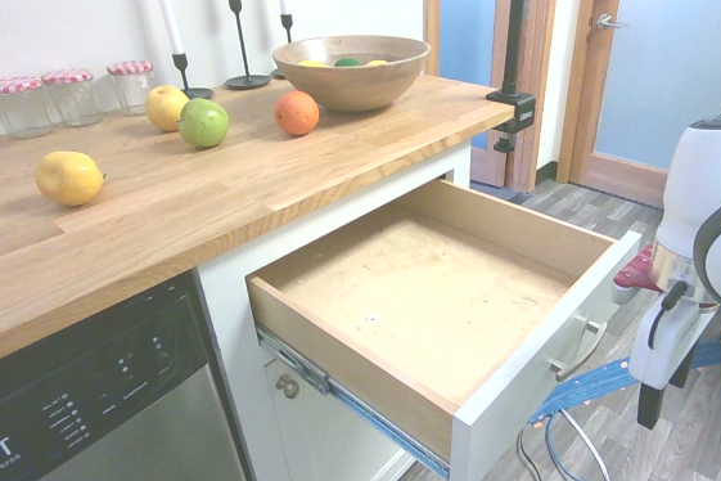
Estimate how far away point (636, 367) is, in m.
0.494
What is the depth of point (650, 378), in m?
0.486
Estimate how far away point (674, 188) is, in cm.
48.1
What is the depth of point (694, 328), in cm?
51.8
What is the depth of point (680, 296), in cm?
48.5
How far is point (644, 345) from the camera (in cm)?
48.4
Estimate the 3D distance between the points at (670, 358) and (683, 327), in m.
0.031
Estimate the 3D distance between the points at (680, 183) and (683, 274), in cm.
9.0
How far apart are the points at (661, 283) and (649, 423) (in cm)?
17.1
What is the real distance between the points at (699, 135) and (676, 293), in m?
0.150
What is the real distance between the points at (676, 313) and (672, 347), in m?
0.036
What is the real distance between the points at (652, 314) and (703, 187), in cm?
12.9
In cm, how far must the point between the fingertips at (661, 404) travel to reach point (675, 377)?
4.3
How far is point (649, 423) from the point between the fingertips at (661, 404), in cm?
4.9
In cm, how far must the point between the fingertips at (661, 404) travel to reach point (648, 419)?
5.1
